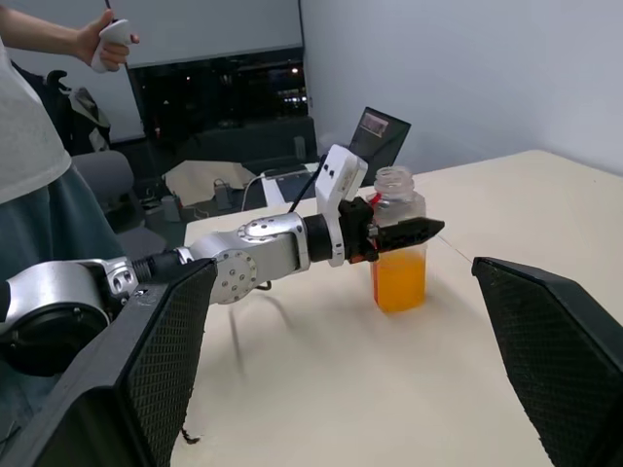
The distance from the spot at pixel (231, 333) to the orange drink near (400, 276) is 192 mm.
Comparing how far the orange drink near (400, 276) and the spot at pixel (170, 259) are from the camera, the farther is the orange drink near (400, 276).
Between the spot at pixel (260, 318) and the spot at pixel (107, 314), the object deeper in the scene is the spot at pixel (260, 318).
Taking depth into account, the spot at pixel (290, 355) and the spot at pixel (397, 337) are 109 mm apart.
Seen from the camera, the spot at pixel (397, 337) lies at a depth of 388 mm.
The distance between the lens and the spot at pixel (289, 410) is 326 mm.
In this image, the depth of the spot at pixel (290, 355) is roughly 381 mm.
